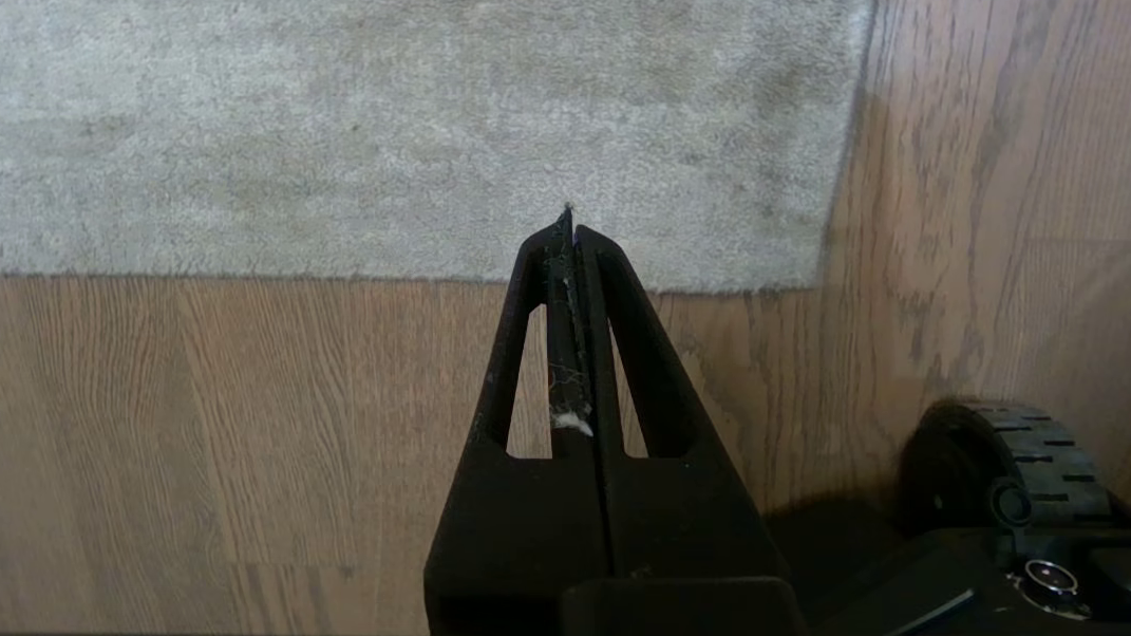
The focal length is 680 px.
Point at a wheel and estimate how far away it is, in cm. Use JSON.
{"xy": [981, 444], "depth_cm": 47.7}
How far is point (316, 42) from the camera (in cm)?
45.1
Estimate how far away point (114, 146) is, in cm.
48.1
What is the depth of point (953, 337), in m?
0.53
